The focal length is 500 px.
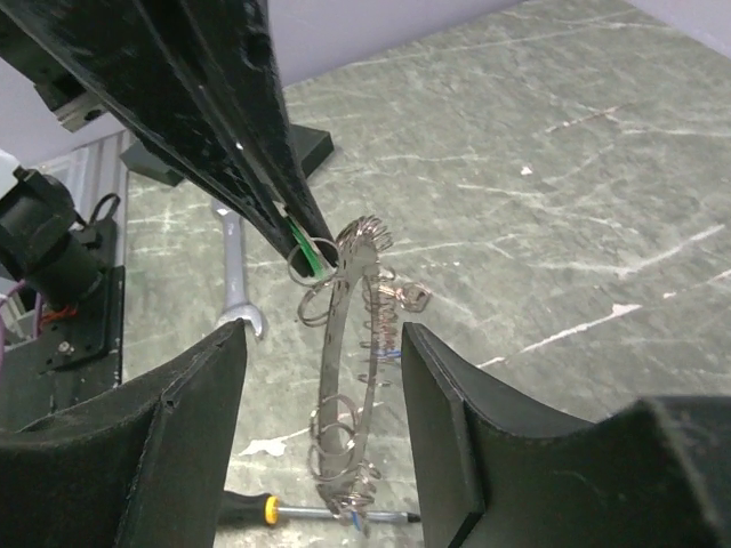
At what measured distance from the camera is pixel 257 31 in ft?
0.385

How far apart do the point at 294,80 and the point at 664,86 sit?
0.471 metres

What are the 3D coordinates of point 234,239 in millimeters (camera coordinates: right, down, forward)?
(-139, -37, 521)

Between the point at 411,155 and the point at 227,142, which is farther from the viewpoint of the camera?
the point at 411,155

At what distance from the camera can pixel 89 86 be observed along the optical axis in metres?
0.105

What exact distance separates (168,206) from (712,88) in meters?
0.614

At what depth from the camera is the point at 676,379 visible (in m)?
0.353

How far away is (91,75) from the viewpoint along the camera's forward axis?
0.335ft

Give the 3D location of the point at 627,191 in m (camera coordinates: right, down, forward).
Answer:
(0.242, -0.077, 0.466)

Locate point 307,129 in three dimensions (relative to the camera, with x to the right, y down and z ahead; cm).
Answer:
(-6.9, -17.1, 58.5)

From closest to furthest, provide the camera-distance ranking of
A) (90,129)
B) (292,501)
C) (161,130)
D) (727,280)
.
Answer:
(161,130)
(292,501)
(727,280)
(90,129)

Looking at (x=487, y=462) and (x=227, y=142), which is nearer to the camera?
(x=487, y=462)

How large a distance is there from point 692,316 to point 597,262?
7.9 cm

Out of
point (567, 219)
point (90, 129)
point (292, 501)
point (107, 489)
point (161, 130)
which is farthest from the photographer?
point (90, 129)

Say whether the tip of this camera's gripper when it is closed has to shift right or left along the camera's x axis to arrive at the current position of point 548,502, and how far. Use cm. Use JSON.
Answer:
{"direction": "right", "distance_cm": 3.2}

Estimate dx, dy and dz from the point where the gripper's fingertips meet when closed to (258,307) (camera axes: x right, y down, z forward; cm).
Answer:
(-8.8, 1.4, 31.2)

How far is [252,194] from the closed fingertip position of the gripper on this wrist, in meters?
0.046

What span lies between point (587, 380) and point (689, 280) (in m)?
0.124

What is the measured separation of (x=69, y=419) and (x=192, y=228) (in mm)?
506

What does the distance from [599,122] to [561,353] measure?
28.5 cm

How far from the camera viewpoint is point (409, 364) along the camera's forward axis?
0.132m

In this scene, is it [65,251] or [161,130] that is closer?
[161,130]

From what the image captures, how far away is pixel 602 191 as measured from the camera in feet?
1.549

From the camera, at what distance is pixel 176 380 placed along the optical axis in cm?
9.3

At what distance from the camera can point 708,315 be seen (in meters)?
0.378

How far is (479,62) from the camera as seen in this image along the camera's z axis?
2.120 ft

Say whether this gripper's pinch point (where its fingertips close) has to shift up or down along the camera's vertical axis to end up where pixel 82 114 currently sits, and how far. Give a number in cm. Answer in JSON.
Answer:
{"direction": "up", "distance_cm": 7.1}
